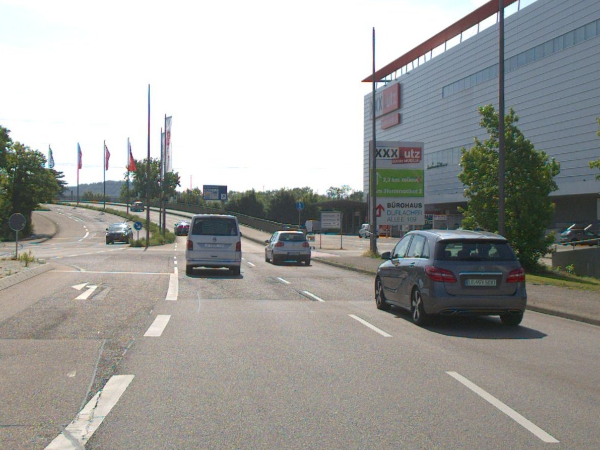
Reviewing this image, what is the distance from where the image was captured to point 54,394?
289 inches

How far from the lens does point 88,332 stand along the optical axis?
1138cm

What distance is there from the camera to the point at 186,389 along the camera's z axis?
7587 millimetres

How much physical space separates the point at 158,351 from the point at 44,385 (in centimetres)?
229

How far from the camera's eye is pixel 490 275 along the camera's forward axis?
12625 mm

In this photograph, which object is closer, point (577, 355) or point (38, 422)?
point (38, 422)

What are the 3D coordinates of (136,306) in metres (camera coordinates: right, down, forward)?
(-3.11, 1.47, 15.34)

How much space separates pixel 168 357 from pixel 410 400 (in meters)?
3.32

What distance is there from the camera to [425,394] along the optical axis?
7551 mm

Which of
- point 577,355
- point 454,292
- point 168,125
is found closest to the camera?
point 577,355

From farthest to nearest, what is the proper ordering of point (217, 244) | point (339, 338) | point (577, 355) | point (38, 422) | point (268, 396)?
point (217, 244) > point (339, 338) > point (577, 355) > point (268, 396) > point (38, 422)

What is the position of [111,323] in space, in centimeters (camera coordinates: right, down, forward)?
(-293, 145, 1253)

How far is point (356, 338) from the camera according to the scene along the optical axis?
1133 centimetres

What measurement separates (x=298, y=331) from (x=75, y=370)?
167 inches

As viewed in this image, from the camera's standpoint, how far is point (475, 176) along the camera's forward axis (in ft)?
113

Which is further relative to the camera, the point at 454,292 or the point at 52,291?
the point at 52,291

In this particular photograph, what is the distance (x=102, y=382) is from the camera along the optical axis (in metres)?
7.89

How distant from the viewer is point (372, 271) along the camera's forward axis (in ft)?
97.3

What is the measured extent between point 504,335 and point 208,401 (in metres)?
6.21

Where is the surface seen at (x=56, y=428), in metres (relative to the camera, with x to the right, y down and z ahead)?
(-1.81, 1.45, 5.99)

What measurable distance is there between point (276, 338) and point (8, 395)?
4588 mm

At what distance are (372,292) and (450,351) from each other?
9.74m

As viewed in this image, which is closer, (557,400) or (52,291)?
(557,400)
